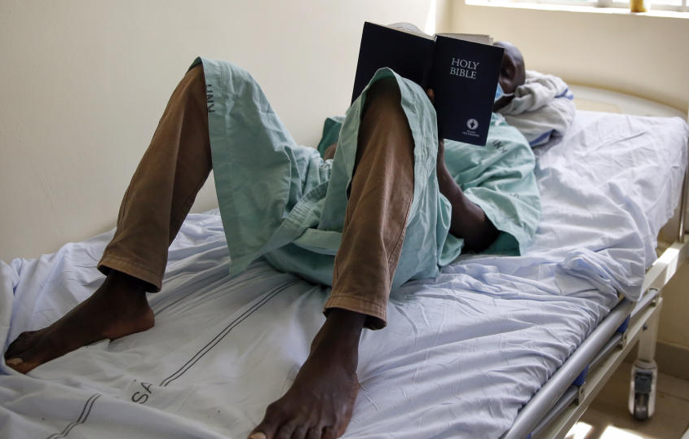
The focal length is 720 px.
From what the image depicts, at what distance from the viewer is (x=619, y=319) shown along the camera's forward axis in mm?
1444

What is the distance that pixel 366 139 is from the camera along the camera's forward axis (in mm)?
1219

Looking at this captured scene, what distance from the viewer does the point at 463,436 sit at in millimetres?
991

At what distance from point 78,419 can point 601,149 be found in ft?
5.10

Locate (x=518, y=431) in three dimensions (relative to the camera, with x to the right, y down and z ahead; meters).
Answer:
(0.25, 0.31, 1.05)

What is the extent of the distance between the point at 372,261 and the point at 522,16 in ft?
5.56

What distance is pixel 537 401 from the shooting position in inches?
44.0

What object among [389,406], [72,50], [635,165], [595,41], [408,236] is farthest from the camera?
[595,41]

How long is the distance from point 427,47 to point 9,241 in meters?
0.96

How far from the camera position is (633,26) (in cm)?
225

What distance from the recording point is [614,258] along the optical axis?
1507 mm

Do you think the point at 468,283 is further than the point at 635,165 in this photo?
No

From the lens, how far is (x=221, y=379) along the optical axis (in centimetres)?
108

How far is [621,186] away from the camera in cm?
177

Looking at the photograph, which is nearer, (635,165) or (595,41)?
(635,165)

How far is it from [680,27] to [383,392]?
166cm

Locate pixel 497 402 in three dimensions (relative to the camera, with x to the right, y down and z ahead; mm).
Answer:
(223, 267, 1055)

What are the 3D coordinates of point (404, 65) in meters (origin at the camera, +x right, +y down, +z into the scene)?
(0.11, -0.29, 1.36)

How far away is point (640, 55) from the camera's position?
2259 millimetres

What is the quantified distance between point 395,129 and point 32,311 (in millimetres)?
713

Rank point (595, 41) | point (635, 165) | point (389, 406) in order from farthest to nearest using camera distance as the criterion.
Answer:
point (595, 41)
point (635, 165)
point (389, 406)

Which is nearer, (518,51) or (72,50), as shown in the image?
(72,50)

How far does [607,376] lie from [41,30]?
138cm
